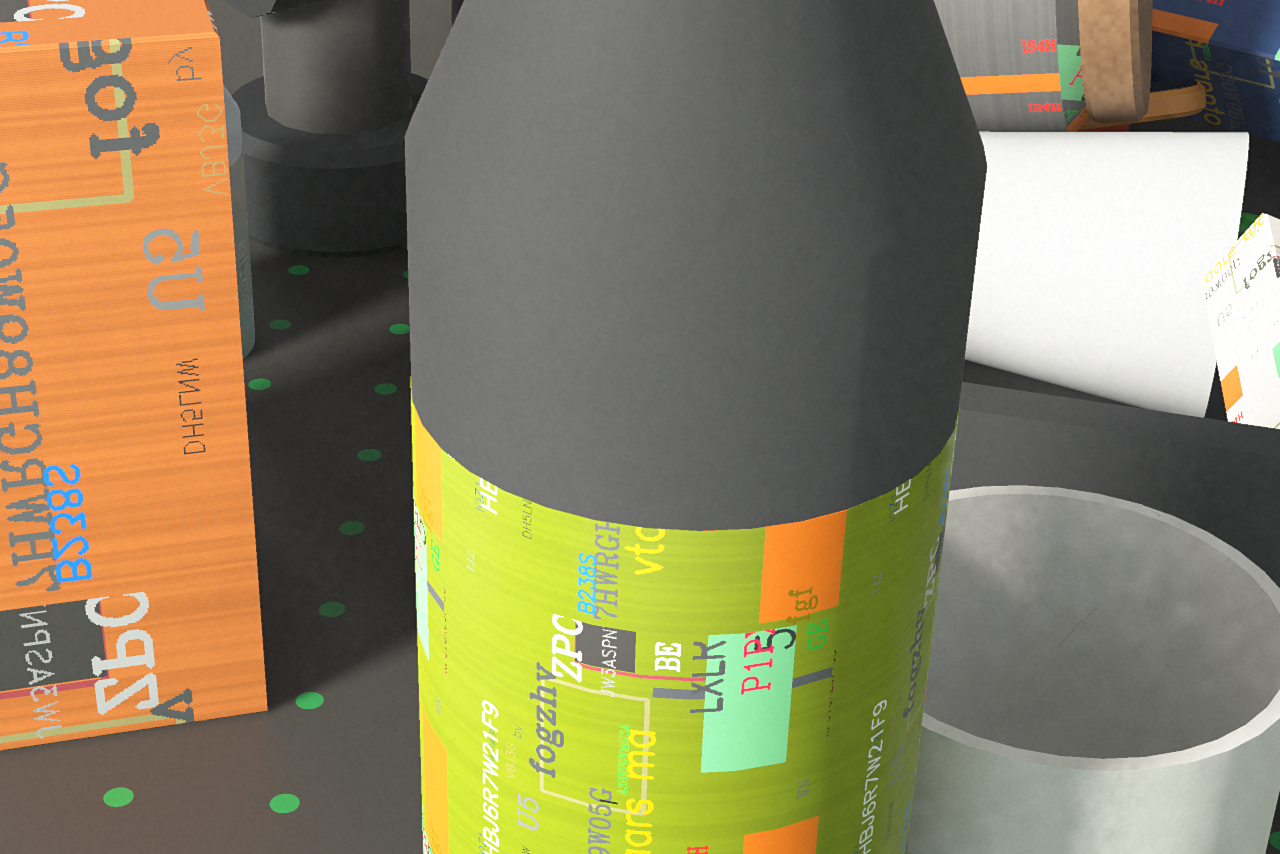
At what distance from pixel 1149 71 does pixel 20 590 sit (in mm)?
339

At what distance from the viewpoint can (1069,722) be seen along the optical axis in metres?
0.450

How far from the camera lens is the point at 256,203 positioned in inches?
26.22

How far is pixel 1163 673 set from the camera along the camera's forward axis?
1.416ft

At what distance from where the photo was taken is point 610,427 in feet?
0.895

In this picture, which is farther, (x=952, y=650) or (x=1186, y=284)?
(x=1186, y=284)

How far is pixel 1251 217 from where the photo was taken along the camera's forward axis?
683mm

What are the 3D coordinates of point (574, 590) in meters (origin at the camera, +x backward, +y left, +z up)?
(-0.287, 0.008, -0.021)

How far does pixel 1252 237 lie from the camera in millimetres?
530

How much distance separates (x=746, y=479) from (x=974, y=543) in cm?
16.3

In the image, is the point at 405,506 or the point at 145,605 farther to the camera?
the point at 405,506

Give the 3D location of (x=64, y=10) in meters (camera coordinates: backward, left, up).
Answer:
(-0.411, 0.106, 0.077)

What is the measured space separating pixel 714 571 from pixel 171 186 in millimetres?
177

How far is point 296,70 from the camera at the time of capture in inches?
25.85

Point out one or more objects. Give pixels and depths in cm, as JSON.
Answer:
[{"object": "mug", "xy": [1095, 677], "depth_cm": 44.2}]

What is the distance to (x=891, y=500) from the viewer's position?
28.9 centimetres

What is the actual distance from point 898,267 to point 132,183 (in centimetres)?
19.3

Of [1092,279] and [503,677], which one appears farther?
[1092,279]
